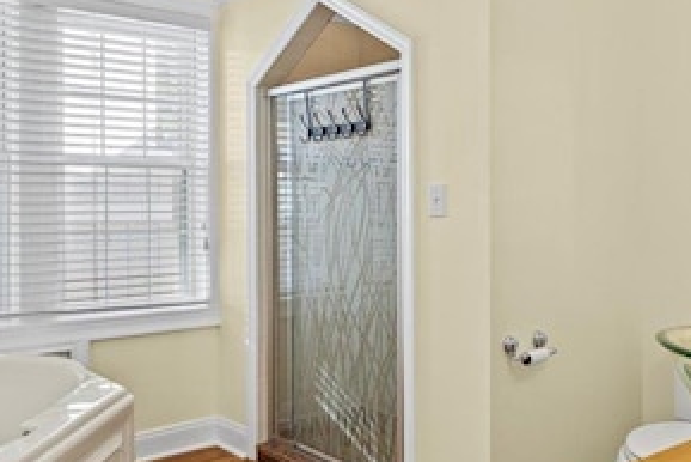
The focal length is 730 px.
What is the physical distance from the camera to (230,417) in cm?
359

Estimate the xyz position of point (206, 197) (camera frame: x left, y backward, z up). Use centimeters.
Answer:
(71, -362, 17)

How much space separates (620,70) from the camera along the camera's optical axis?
2.96 meters

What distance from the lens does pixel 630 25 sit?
9.85 feet

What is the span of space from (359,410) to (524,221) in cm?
107

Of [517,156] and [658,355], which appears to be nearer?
[517,156]

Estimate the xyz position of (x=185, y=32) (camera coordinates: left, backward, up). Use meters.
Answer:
(0.80, -3.53, 0.98)

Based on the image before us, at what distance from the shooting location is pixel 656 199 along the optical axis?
9.89ft

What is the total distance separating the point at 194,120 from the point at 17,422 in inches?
64.6

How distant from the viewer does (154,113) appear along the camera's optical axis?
3.44 metres

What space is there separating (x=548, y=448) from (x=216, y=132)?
2094 mm

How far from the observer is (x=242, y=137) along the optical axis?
3.47m

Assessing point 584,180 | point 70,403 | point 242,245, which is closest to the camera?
point 70,403

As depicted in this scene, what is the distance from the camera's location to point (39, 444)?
1.97m

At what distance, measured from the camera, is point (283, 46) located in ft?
10.6

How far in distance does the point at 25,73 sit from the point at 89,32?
365 mm

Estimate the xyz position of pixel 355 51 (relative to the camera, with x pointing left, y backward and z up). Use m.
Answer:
(-0.03, -3.07, 0.75)

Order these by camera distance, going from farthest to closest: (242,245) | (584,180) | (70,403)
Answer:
1. (242,245)
2. (584,180)
3. (70,403)

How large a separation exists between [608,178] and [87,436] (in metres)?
2.11

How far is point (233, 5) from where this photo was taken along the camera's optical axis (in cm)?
353

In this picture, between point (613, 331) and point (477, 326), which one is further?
point (613, 331)

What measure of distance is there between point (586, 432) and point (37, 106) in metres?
2.60
